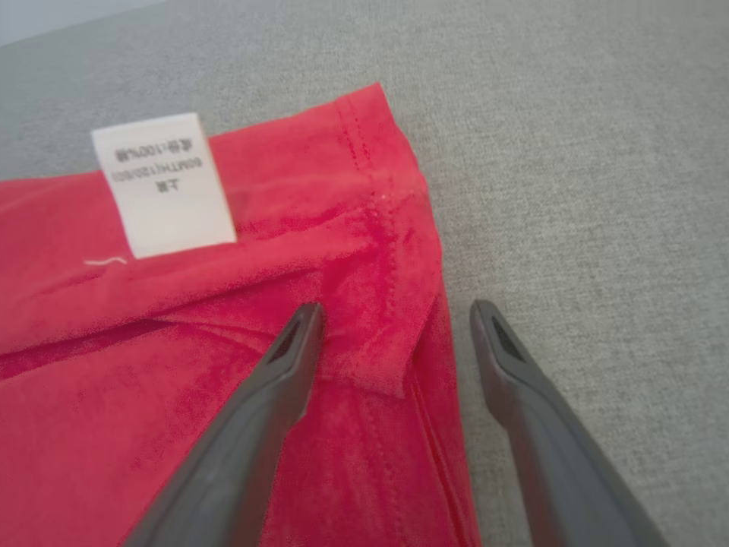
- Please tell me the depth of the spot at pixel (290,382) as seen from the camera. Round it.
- Around 0.08 m
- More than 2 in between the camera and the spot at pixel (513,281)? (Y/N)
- Y
